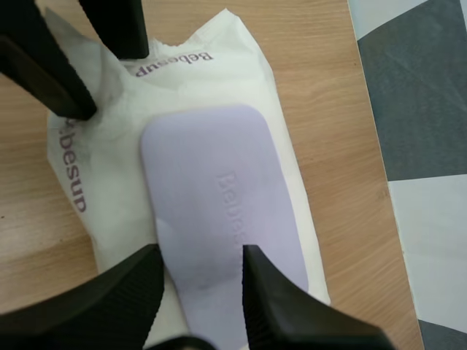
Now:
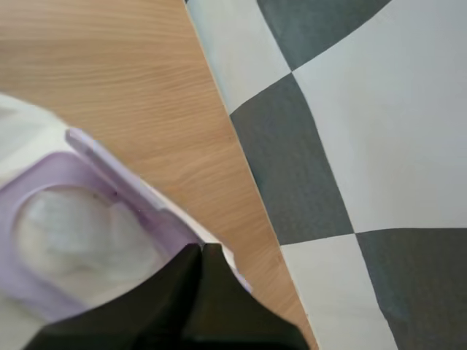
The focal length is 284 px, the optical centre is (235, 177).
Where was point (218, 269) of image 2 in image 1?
on the gripper
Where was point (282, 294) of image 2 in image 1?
[384, 227]
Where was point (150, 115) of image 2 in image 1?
[289, 28]
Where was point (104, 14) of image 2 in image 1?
out of view
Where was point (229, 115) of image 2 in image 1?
[357, 41]
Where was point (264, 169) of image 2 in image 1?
[387, 101]
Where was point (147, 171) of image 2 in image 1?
[283, 82]
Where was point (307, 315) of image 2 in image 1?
[403, 252]
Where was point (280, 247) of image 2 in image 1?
[388, 182]
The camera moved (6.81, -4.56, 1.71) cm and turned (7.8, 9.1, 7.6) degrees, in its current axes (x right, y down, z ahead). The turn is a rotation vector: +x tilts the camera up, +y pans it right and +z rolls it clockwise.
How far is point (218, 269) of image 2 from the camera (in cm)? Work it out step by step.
Match in image 1: it moves with the camera, so can't triangulate
Depth: about 9.2 cm
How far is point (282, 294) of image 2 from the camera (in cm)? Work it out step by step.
Match in image 1: (384, 227)
Lens distortion: small
With the camera's turn undone = (384, 227) rotated by (-7.8, -9.1, -7.6) degrees = (341, 246)
Parallax in x = 341 - 282 = 59 px
Pixels from centre = 341 - 235 = 106 px
Depth = (focal length * move right - pixels from centre * move ahead) / parallax = (284 * 6.81 - 106 * 1.71) / 59 = (1934.04 - 181.26) / 59 = 1752.78 / 59 = 29.7 cm
